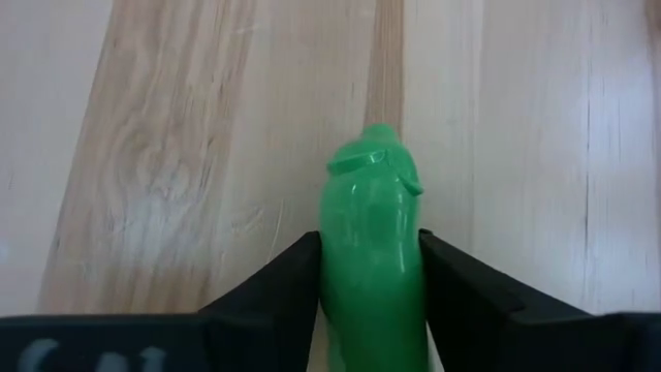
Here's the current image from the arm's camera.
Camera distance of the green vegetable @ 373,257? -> 3.2 in
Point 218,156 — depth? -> 4.1 in
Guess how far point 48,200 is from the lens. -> 3.8 in
